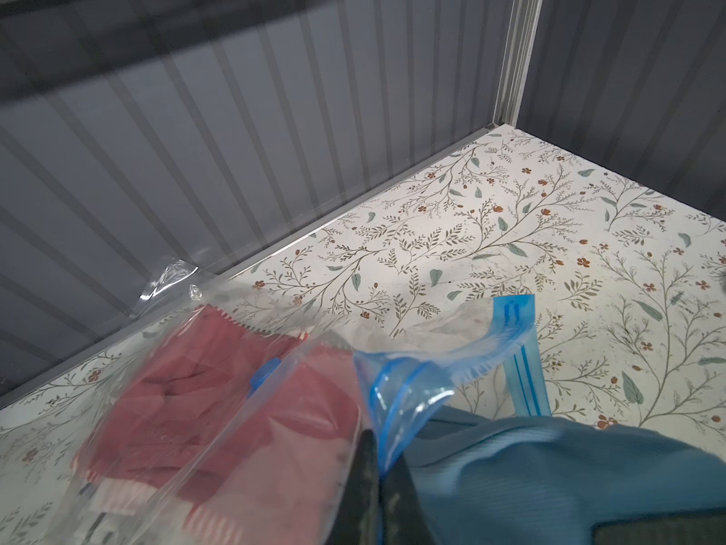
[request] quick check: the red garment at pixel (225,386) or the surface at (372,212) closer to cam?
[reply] red garment at pixel (225,386)
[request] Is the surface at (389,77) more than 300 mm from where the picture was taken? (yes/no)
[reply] Yes.
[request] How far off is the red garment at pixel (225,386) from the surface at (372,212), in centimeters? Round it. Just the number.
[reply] 34
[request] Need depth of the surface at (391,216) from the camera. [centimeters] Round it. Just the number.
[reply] 53
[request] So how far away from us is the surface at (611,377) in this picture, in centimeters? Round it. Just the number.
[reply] 32
